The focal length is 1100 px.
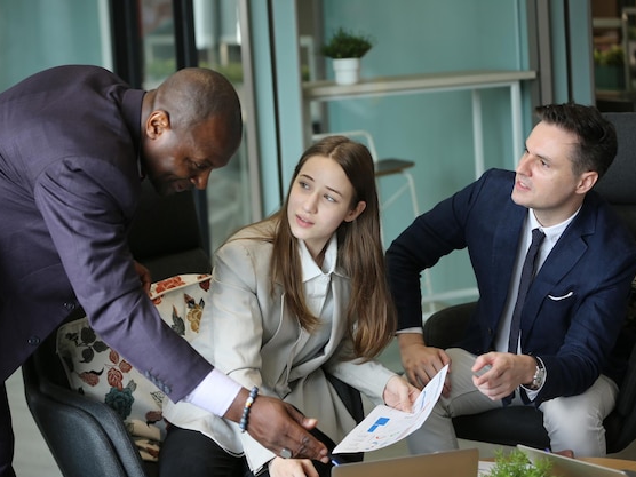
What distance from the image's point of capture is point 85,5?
19.5 feet

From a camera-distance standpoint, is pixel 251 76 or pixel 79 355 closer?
pixel 79 355

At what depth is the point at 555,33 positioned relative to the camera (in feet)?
16.3

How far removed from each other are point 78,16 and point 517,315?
3.83 m

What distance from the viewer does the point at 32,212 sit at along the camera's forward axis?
217 cm

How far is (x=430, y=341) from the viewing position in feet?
10.5

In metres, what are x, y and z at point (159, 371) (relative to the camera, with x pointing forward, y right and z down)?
(2.08, -0.30, 0.25)

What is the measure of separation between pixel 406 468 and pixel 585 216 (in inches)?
47.6

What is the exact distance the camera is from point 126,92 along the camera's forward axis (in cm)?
218

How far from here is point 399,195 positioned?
4880 mm

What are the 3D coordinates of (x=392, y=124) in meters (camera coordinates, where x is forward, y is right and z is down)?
(4.82, 0.33, -0.50)

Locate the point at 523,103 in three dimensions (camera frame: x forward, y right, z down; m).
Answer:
(5.01, 0.94, -0.62)

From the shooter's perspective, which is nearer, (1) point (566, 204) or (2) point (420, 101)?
(1) point (566, 204)

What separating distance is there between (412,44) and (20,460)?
2384 mm

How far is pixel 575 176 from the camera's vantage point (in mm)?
2831

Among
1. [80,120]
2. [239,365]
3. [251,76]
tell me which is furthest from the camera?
[251,76]

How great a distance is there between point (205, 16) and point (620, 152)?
2.28 metres

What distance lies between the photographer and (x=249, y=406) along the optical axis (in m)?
2.11

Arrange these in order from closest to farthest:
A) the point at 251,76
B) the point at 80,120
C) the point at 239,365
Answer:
the point at 80,120 → the point at 239,365 → the point at 251,76

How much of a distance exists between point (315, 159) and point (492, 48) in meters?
2.48

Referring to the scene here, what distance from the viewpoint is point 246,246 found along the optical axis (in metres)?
2.64

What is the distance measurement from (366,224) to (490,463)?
745 millimetres

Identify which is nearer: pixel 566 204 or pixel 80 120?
pixel 80 120
